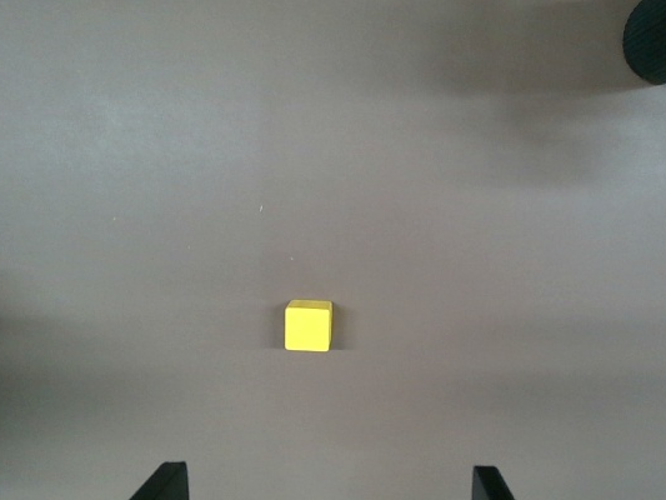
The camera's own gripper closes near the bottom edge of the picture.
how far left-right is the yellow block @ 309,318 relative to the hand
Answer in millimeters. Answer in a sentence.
Centering the tool tip on the yellow block @ 309,318 calls for a sideways translation of 49 millimeters to the left.

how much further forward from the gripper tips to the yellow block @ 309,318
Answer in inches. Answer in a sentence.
Counting only the direction the gripper points, the yellow block @ 309,318 is ahead of the jaw tips by 14.9 inches.

